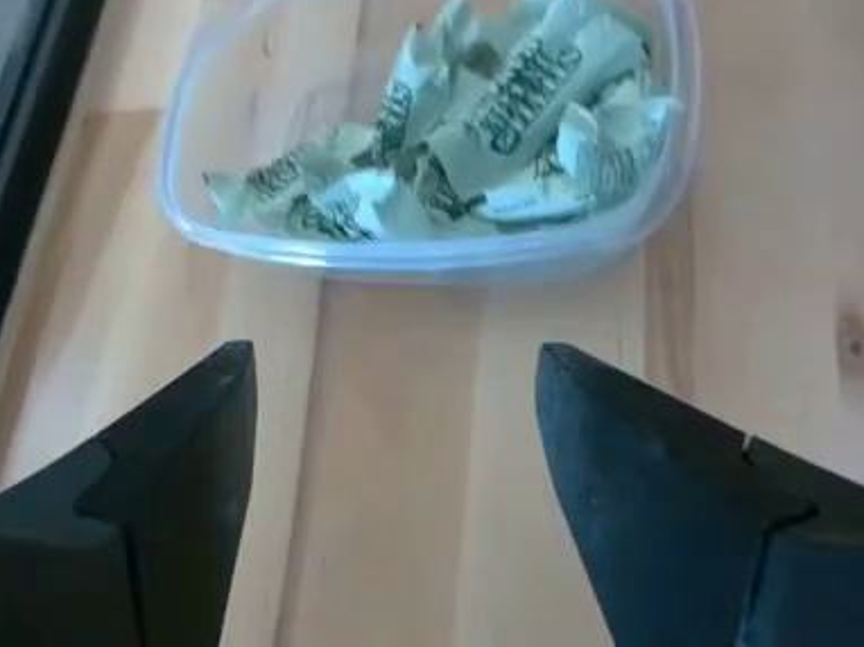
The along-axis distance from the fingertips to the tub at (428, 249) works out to seven centimetres.
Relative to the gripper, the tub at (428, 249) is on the right.
